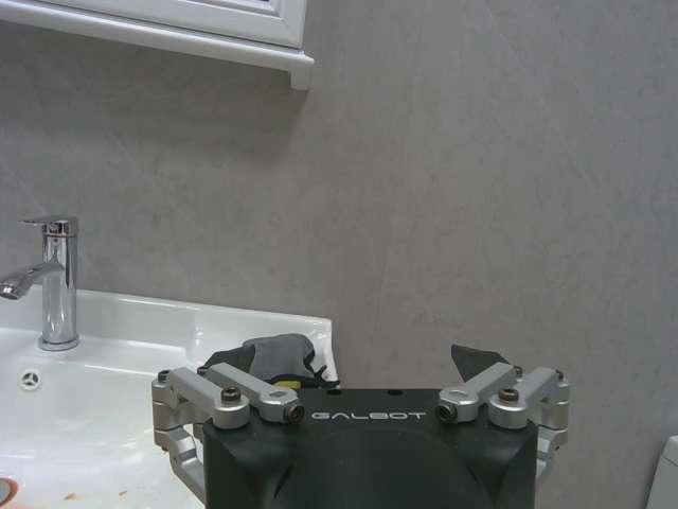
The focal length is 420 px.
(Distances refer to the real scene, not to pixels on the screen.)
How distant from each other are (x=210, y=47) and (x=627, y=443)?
0.991 m

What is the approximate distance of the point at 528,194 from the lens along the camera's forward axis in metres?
0.703

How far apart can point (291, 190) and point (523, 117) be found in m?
0.406

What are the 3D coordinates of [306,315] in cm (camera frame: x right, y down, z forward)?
(-4.5, 9.9, 70.0)

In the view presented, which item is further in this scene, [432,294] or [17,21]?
[432,294]

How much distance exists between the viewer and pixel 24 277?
1.620 feet

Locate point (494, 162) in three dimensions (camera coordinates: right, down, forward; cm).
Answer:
(27.1, -15.9, 69.1)

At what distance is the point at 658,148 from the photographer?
2.331ft

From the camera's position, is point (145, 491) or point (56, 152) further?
point (56, 152)

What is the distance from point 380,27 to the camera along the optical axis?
64.4 centimetres

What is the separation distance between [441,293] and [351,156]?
28.0 centimetres

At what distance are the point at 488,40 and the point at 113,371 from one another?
0.756m

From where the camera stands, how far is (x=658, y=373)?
30.25 inches

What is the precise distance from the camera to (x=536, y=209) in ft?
2.322

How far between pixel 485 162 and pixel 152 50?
0.556m

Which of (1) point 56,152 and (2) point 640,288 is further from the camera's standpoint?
(2) point 640,288

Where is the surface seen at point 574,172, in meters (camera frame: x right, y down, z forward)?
(0.416, -0.147, 0.704)

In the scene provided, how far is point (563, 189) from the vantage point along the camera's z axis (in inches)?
27.82

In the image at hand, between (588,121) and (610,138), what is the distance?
0.168 feet

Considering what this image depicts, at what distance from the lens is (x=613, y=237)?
0.726 m

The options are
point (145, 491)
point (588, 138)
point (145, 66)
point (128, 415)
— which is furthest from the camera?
point (588, 138)

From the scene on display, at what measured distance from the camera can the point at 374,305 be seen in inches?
28.00

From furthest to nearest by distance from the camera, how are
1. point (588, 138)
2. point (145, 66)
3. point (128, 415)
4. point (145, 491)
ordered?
point (588, 138), point (145, 66), point (128, 415), point (145, 491)
